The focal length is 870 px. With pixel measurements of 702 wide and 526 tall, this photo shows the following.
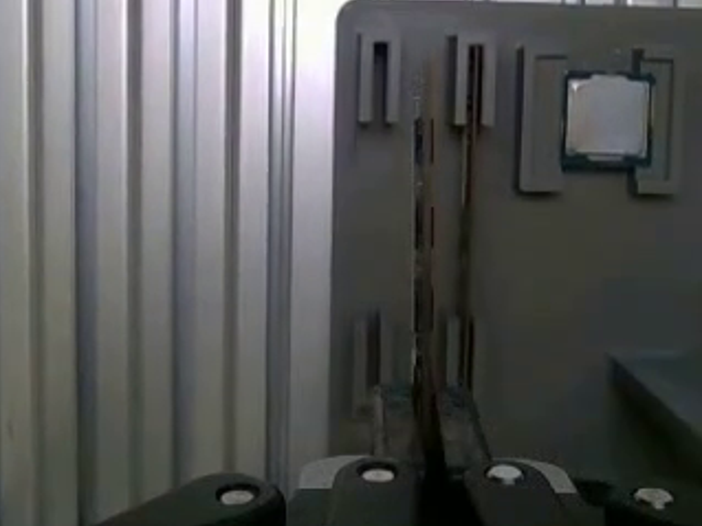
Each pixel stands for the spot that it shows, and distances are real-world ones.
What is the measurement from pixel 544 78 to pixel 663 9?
57mm

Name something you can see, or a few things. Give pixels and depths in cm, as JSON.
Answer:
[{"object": "grey fixture block", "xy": [535, 304], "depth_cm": 35.4}, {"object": "small slotted cradles", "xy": [472, 80], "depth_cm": 33.0}]

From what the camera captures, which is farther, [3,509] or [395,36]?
[3,509]

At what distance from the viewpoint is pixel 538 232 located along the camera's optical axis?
0.35m

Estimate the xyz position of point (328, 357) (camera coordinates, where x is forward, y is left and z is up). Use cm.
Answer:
(36.2, 0.9, -3.8)

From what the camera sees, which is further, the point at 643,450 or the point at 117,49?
the point at 643,450

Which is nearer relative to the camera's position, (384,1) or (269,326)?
(384,1)

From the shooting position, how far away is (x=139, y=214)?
353 mm

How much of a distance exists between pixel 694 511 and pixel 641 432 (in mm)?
268

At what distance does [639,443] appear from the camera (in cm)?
36.5

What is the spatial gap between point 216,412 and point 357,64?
0.504 ft

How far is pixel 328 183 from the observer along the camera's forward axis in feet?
1.15

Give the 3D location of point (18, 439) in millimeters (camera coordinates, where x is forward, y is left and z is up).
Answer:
(367, 137, -72)

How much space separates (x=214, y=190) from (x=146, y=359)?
0.07 meters

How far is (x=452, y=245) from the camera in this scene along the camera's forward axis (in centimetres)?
34.7

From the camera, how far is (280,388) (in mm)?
370

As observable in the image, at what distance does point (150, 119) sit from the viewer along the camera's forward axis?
34.6cm

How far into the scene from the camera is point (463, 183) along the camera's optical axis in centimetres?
34.1
